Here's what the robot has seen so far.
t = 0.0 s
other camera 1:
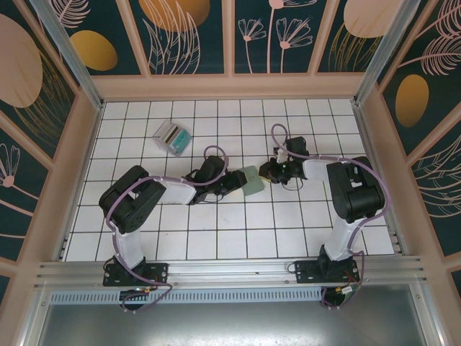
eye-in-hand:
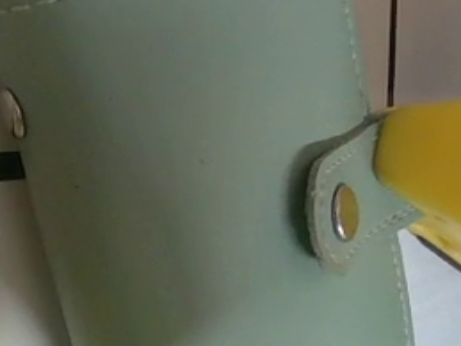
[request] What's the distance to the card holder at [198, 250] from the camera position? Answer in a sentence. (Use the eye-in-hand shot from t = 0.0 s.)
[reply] The camera's distance to the card holder at [198, 250] comes out to 104 mm.
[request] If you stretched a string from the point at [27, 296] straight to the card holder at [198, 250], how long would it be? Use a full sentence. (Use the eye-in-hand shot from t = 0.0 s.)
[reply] The Euclidean distance from the point at [27, 296] to the card holder at [198, 250] measures 26 mm.
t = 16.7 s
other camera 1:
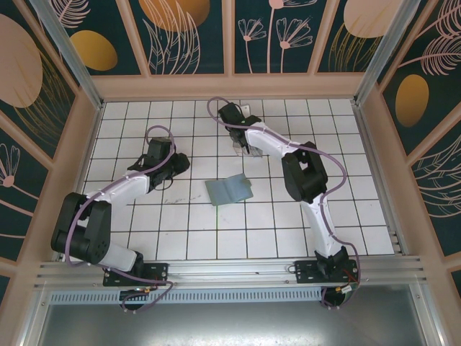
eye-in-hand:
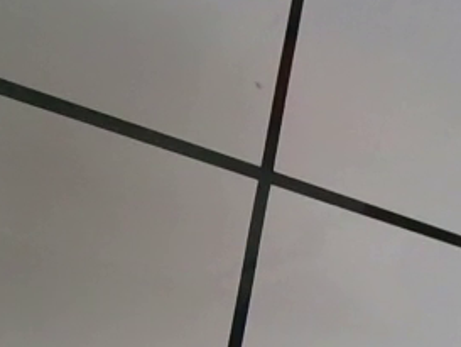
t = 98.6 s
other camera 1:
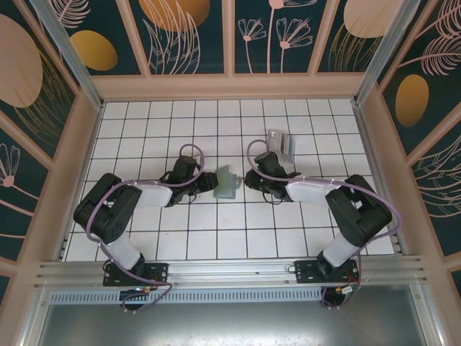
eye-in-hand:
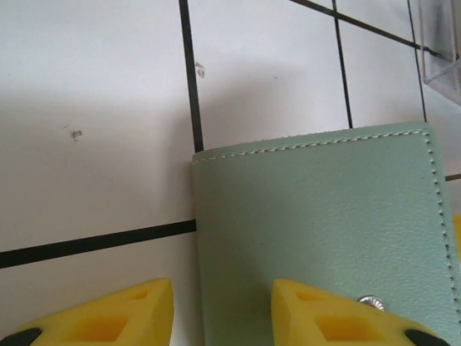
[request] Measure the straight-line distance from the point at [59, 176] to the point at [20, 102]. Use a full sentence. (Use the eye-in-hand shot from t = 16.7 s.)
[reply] distance from the point at [59, 176] to the point at [20, 102] is roughly 20 mm
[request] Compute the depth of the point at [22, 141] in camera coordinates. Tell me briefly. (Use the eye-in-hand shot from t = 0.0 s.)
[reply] The point at [22, 141] sits 91 mm from the camera.
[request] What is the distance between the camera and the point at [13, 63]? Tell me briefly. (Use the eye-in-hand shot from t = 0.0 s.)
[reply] The point at [13, 63] sits 85 mm from the camera.
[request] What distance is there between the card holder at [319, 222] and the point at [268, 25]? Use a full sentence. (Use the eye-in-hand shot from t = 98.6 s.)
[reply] Going straight from the card holder at [319, 222] to the point at [268, 25] covers 95 mm.
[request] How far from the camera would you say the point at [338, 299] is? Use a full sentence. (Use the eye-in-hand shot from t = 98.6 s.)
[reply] Seen from the camera, the point at [338, 299] lies at a depth of 77 mm.
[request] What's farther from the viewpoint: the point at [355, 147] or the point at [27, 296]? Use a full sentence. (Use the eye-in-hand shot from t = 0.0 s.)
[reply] Between the point at [355, 147] and the point at [27, 296], the one lying at greater depth is the point at [355, 147].
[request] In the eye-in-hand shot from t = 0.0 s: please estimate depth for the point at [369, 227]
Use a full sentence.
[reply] The camera is separated from the point at [369, 227] by 137 mm.
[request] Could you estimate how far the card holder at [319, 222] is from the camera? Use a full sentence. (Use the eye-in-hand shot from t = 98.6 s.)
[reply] The camera sees the card holder at [319, 222] at a depth of 98 mm.
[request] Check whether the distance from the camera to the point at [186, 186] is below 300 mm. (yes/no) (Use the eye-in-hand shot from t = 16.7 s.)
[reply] yes
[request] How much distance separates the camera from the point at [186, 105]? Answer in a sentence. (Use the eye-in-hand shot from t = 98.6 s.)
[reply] The camera's distance to the point at [186, 105] comes out to 116 mm.
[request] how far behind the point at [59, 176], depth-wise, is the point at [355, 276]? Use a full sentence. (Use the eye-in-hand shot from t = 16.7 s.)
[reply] How much farther the point at [355, 276] is than the point at [59, 176] from the camera: 26 mm.
